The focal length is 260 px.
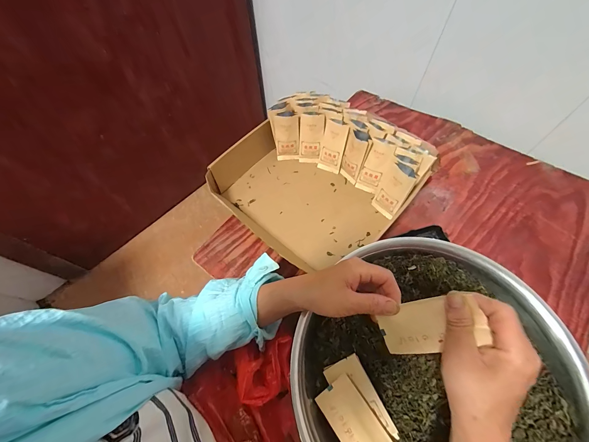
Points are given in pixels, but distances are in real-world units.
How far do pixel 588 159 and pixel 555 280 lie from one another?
1.136ft

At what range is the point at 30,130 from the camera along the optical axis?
64.3 cm

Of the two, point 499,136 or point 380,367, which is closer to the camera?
point 380,367

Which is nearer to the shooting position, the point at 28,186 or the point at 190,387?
the point at 190,387

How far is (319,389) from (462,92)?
67.1cm

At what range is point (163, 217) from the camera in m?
1.118

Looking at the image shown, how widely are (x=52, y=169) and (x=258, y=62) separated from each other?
2.561ft

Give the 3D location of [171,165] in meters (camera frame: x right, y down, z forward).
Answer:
(-0.463, -0.211, 0.980)

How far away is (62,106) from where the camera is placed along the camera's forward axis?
0.673 m

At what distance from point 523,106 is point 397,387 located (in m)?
0.610

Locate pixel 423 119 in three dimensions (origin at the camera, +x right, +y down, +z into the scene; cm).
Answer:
(31.9, -25.2, 64.3)

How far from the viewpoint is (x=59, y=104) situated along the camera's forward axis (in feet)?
2.187

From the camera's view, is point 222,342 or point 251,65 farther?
point 251,65

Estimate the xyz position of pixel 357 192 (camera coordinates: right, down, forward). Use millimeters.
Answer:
(135, -60, 552)

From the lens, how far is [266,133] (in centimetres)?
58.4

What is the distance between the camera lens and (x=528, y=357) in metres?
0.208

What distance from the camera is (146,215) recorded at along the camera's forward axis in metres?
1.042

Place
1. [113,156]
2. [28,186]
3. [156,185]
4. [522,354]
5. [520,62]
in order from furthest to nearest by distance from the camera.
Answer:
[156,185] > [113,156] > [28,186] > [520,62] > [522,354]

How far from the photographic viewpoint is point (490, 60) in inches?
20.99

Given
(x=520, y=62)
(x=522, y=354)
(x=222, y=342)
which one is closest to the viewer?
(x=522, y=354)

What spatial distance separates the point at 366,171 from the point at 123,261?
38.85 inches

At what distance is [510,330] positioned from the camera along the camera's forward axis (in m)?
0.221

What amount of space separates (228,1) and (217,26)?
0.283 ft
